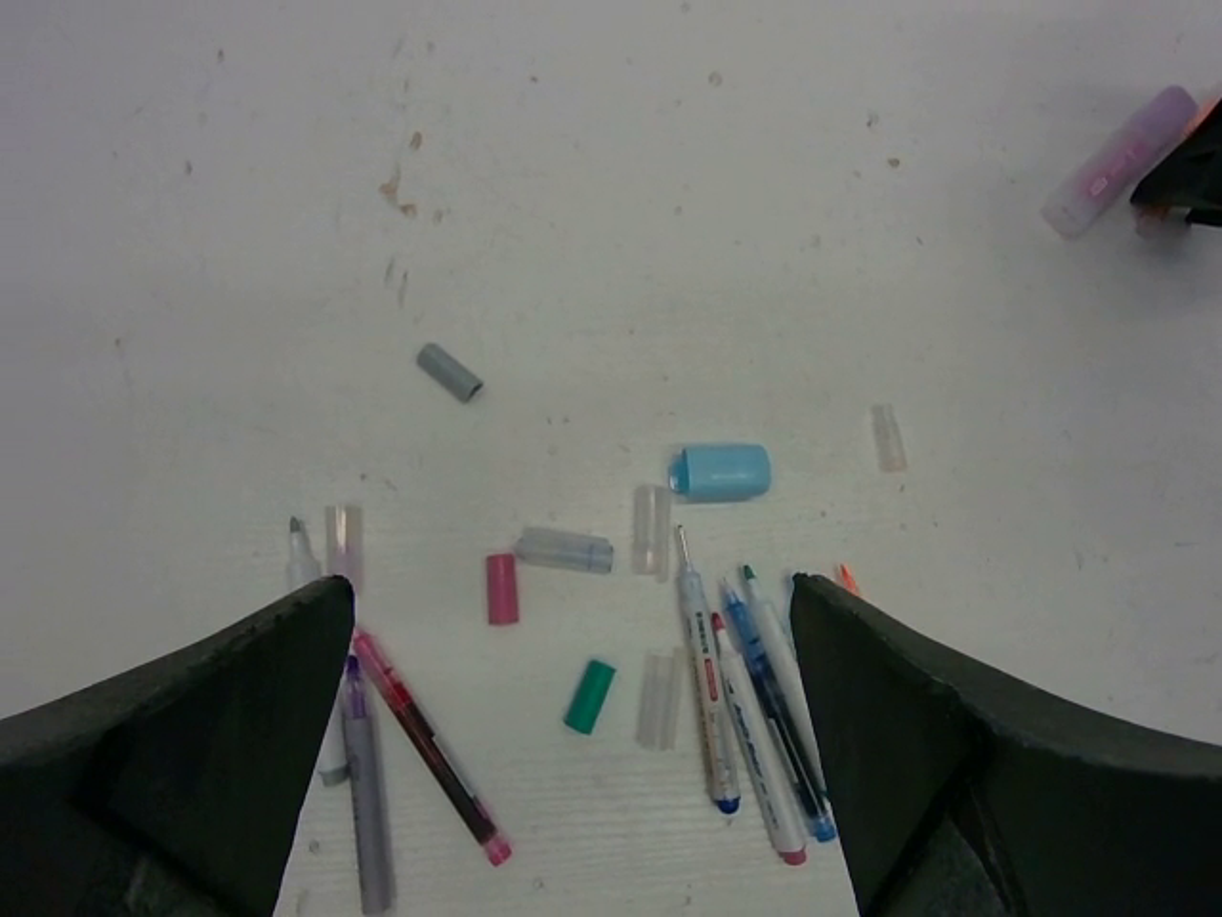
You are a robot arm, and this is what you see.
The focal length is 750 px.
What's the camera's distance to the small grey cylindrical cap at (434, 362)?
34.0 centimetres
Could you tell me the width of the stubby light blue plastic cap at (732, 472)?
2.5 centimetres
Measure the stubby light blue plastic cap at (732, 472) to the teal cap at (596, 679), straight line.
11.0 centimetres
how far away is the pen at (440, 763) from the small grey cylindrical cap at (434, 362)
17.4 centimetres
